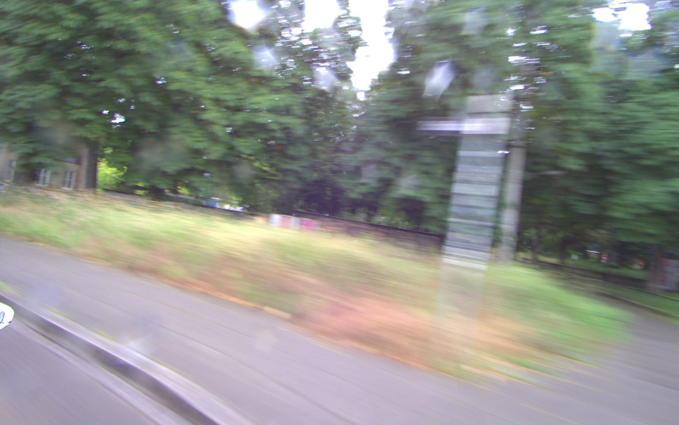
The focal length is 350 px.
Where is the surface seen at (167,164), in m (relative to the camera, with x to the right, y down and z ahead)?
(-6.20, -1.99, 12.49)

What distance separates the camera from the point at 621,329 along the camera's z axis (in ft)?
22.5

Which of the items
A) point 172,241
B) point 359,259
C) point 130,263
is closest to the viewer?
point 359,259

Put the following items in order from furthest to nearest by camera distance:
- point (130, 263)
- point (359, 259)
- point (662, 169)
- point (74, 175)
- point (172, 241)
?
point (74, 175) > point (662, 169) > point (172, 241) > point (130, 263) > point (359, 259)

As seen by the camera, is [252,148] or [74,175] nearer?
[252,148]

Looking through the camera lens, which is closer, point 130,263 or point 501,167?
point 130,263

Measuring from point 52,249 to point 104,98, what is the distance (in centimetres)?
595

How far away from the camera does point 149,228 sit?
21.7 feet

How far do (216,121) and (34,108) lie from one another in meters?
5.18

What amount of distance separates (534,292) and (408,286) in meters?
2.76

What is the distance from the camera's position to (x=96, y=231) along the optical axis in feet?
27.4

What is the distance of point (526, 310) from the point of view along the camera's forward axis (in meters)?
5.83

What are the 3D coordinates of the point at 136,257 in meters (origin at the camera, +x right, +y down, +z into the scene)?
(-3.76, 0.63, 6.43)

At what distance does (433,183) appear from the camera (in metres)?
11.5

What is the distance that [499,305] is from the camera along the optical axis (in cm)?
603

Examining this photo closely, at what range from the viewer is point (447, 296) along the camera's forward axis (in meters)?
5.57

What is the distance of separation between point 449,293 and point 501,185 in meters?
8.38

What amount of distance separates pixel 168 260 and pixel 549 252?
6135cm

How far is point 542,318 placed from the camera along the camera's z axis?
5619mm

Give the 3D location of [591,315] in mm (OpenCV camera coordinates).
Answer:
(4440, 1593, 6198)

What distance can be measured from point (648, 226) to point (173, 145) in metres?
17.1

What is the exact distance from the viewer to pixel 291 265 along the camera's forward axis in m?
5.51
